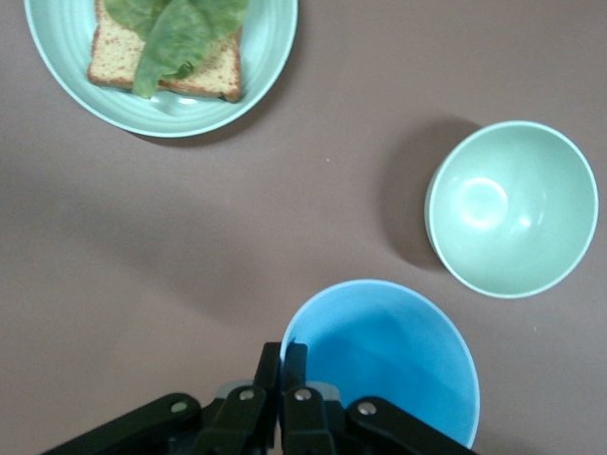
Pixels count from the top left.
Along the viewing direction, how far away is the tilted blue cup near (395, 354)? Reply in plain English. The camera is 183 mm from the tilted blue cup near (395, 354).
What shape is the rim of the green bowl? The rim of the green bowl is round.
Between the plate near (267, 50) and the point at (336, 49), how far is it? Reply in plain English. 59 mm or so.
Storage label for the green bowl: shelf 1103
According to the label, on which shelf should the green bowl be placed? The green bowl should be placed on shelf 1103.
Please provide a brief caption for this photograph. Gripper at a table with dishes
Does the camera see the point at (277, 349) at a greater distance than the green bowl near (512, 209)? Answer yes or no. No.
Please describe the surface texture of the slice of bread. The bread has a speckled, porous surface.
